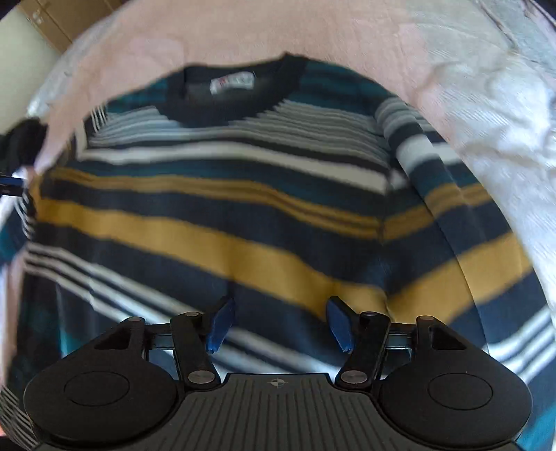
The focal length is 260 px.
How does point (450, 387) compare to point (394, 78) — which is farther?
point (394, 78)

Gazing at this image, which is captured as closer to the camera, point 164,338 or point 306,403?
point 306,403

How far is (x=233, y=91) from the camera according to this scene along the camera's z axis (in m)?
0.270

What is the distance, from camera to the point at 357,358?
6.6 centimetres

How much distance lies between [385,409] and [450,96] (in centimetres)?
32.7

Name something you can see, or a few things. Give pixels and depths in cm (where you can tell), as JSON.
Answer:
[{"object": "striped sweater", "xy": [243, 215]}, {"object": "pink sheet", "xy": [312, 37], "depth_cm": 28.9}]

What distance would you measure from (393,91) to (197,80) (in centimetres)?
25.2

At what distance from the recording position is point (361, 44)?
27.0 cm

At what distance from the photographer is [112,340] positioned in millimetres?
69

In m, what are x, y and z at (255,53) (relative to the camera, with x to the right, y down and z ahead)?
(-0.036, -0.261, 0.293)

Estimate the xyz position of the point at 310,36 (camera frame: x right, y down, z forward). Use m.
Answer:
(0.042, -0.299, 0.291)

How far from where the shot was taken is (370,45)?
10.50 inches

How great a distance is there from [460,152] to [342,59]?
18.3 centimetres

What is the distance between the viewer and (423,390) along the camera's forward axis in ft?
0.160

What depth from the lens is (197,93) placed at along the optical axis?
0.917 feet

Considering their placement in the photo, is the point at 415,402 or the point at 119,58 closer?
the point at 415,402

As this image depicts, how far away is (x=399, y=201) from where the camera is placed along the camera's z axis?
18.7cm

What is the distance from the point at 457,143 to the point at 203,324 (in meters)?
0.275
